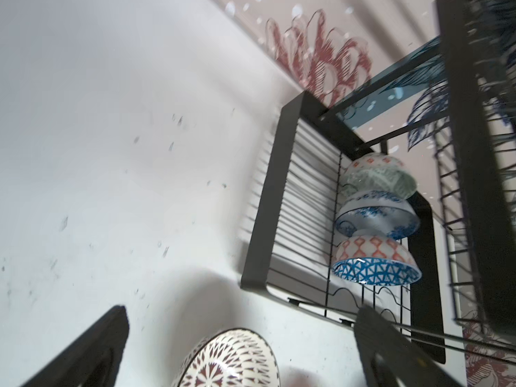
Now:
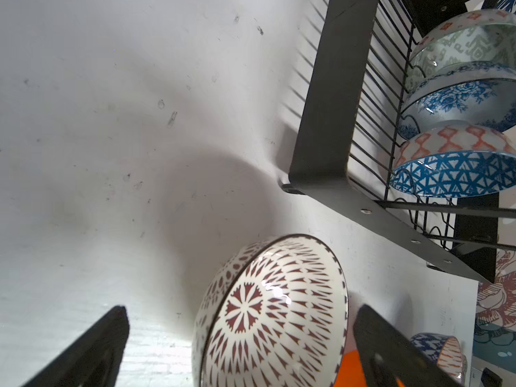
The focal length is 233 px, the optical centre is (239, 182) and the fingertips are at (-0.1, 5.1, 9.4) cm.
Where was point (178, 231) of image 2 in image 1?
[165, 324]
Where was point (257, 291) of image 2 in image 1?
[219, 370]
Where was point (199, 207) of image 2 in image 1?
[180, 307]
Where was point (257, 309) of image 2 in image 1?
[219, 384]
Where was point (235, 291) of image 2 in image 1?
[201, 369]
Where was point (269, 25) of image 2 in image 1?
[230, 179]
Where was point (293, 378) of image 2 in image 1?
out of view
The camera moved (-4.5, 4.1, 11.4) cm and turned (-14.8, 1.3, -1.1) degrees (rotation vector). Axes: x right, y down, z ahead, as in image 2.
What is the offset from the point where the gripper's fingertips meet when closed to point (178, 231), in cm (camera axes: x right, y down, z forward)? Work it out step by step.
Same point in image 1: (165, 324)
Lens distortion: small, but non-square pixels can throw off triangulation
Depth by eye ≈ 15.7 cm
Right of the camera ≈ -4.1 cm
Down from the camera ≈ 3.0 cm
Offset = (right, down, depth) - fingertips = (-4.1, 3.0, 15.7) - (-0.1, 5.1, 9.4) = (-4.0, -2.1, 6.3) cm
If I closed now, would that point be between the fingertips? no
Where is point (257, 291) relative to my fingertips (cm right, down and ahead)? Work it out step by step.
Same point in image 1: (219, 370)
Lens distortion: small
With the camera's turn undone = (219, 370) rotated by (14.8, -1.3, 1.1) degrees = (214, 286)
Shift in x = 214 - 257 = -43 px
Pixels from centre = 214 - 239 = -25 px
Depth = (focal length · move right - pixels from centre · move ahead) / shift = (233 · (-4.5) - (-25) · 11.4) / (-43) = (-1048.5 - (-285)) / (-43) = -763.5 / (-43) = 17.8 cm
Right of the camera ≈ 1.4 cm
Down from the camera ≈ 7.8 cm
Offset = (right, down, depth) - fingertips = (1.4, 7.8, 17.8) - (-0.1, 5.1, 9.4) = (1.5, 2.7, 8.4) cm
If I closed now, would that point be between the fingertips? no
